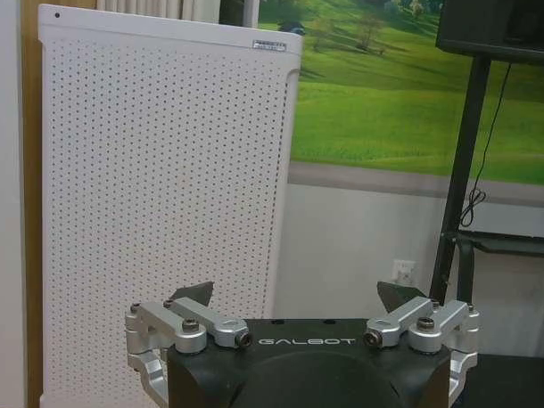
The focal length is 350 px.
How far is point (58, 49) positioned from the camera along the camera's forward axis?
0.75m

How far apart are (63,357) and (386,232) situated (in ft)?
3.63

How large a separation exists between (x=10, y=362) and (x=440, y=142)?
1.50 meters

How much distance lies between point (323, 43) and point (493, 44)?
530 mm

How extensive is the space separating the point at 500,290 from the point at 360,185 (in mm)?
723

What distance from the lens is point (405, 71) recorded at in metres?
1.25

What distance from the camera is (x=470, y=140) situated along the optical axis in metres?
1.15

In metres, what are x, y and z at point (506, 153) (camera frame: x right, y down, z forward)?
(0.880, -0.189, 1.296)

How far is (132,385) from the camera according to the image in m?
0.88

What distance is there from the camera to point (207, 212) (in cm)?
80.6

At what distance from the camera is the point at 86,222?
81.0 cm

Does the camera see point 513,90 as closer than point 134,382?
No

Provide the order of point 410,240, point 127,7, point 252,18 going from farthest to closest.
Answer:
point 410,240
point 252,18
point 127,7

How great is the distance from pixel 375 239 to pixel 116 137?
0.98 metres

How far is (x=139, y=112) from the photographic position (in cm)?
77.1

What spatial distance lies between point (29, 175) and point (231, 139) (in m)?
0.50

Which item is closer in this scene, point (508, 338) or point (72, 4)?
point (72, 4)

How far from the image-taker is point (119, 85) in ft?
2.50

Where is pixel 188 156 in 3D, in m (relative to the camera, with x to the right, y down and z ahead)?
(-0.185, -0.106, 0.786)

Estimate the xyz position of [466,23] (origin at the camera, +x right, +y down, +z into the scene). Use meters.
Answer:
(0.551, -0.512, 0.982)

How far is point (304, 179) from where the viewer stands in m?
1.32

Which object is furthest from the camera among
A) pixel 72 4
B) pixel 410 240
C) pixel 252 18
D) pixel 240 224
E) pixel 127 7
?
pixel 410 240

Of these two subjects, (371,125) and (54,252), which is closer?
(54,252)
